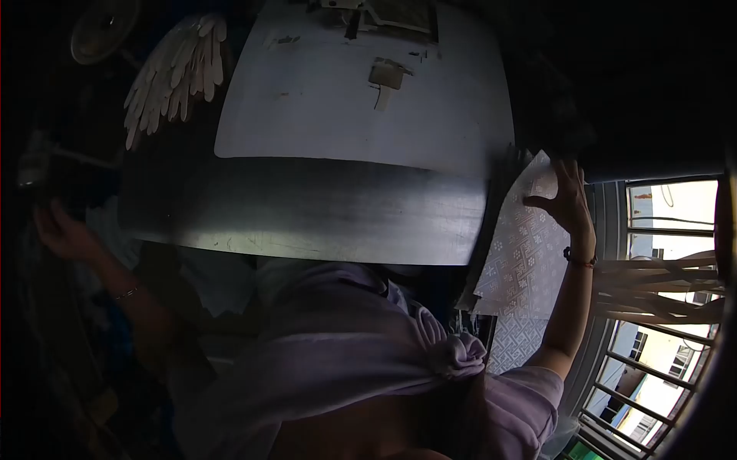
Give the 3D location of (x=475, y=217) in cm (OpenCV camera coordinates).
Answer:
(16.6, -2.0, 36.4)

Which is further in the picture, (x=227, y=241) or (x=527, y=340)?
(x=527, y=340)

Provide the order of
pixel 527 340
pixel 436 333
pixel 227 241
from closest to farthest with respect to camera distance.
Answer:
pixel 436 333
pixel 227 241
pixel 527 340

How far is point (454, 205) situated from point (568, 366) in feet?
1.133

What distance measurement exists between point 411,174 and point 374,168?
55 mm

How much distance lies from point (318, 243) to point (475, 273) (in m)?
0.253

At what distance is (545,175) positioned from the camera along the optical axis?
314 mm

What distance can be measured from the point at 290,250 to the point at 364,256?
0.106 m

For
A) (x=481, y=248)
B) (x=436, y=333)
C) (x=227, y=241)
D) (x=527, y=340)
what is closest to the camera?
(x=436, y=333)

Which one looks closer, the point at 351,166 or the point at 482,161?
the point at 351,166

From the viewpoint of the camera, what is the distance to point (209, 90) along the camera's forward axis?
0.278 m

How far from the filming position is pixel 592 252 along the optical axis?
241 millimetres

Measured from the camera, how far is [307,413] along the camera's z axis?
142 mm

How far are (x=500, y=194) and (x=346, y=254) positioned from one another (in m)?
0.274

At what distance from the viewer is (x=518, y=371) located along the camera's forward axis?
23.1 centimetres

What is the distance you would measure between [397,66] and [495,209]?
0.962ft

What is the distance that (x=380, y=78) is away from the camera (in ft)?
1.057

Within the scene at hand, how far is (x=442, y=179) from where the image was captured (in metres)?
0.349

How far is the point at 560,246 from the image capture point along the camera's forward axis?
14.82 inches

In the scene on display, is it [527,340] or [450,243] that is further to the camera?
[527,340]

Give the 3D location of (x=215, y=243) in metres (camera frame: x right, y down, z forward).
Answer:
(-0.242, 0.022, 0.301)

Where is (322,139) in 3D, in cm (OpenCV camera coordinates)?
(-7.4, -12.6, 31.2)

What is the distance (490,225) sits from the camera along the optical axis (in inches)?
14.01
